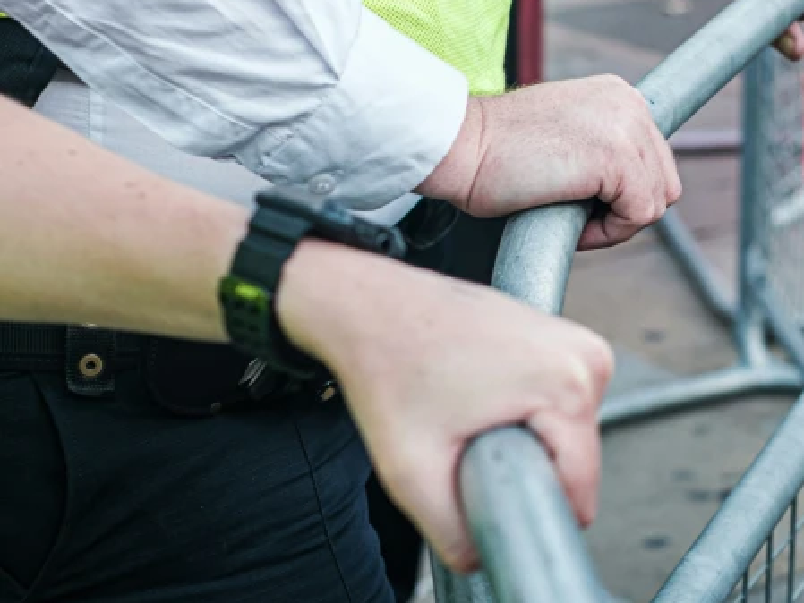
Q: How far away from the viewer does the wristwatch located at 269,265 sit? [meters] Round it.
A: About 1.1 m
